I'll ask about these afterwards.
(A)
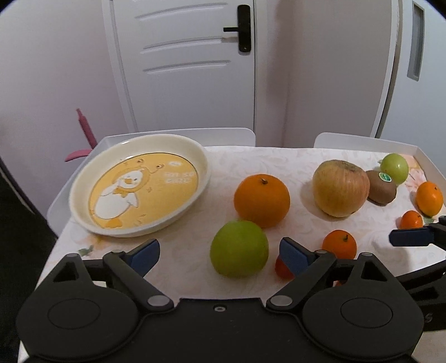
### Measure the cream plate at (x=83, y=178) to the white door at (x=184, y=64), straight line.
39.0 in

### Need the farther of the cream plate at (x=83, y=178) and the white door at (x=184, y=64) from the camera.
The white door

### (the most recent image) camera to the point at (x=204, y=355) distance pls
1.6 in

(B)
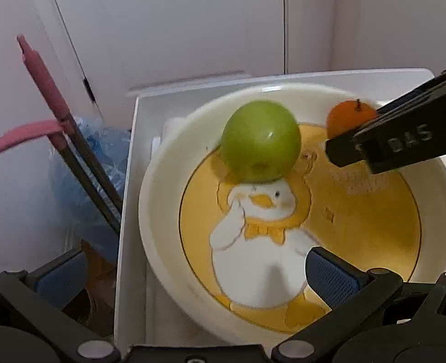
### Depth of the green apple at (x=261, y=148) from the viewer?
8.0 in

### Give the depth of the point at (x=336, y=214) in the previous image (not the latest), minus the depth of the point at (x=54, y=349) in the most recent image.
6.2 in

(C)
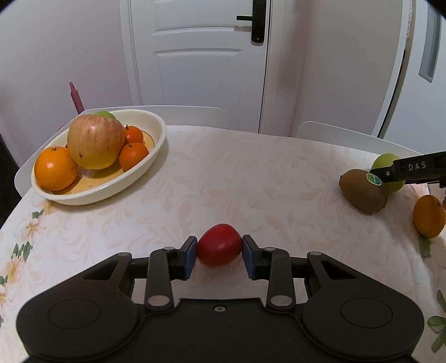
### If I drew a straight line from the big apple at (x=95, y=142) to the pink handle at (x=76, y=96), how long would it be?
14.2 in

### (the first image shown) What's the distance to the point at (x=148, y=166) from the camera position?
12.4 in

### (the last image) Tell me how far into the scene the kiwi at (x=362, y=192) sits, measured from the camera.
7.5 in

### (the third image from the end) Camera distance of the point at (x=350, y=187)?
7.6 in

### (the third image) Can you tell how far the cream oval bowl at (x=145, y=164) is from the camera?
8.3 in

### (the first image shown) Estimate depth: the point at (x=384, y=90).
11.8 in

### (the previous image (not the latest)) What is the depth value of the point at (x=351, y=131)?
7.2 in

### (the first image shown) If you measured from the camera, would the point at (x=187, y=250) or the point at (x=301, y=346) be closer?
The point at (x=301, y=346)

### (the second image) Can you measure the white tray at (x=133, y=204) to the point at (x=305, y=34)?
45.6 in

